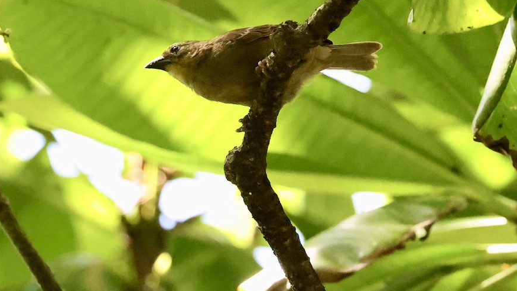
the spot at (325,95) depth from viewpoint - 31.0 inches
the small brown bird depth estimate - 27.6 inches
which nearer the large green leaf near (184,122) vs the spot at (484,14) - the spot at (484,14)
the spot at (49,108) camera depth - 31.7 inches
